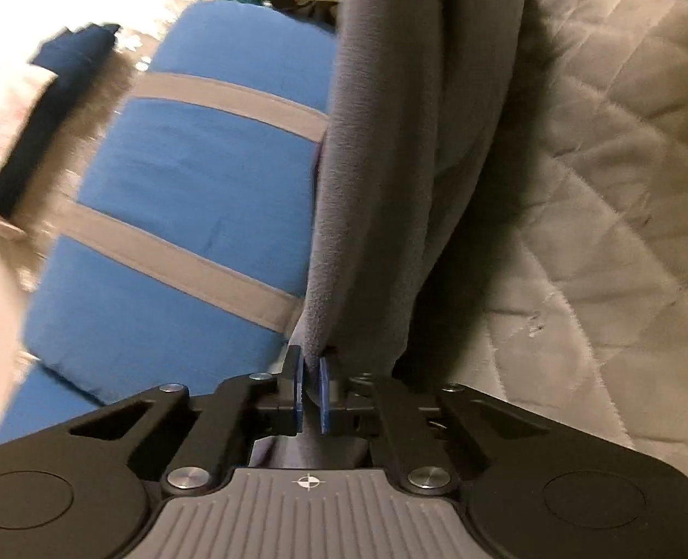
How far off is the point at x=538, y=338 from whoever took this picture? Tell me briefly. Maybe 6.3 in.
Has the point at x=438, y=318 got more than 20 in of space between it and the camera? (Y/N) N.
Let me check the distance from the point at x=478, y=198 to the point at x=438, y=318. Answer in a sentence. It comes to 3.0 in.
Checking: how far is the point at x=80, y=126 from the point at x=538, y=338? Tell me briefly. Just about 26.9 in.
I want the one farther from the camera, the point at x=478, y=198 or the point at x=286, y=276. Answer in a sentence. The point at x=286, y=276 is farther.
